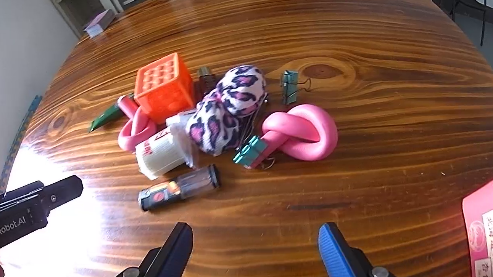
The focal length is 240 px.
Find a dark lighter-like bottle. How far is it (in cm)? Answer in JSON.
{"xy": [180, 189], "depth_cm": 20.2}
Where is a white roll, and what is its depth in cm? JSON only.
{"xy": [162, 152], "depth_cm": 19.5}
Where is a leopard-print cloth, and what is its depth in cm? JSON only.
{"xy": [227, 107], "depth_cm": 19.4}
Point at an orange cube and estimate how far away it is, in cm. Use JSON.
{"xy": [164, 87], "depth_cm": 21.2}
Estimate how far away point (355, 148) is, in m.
0.201
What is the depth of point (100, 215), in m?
0.217
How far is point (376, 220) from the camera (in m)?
0.170
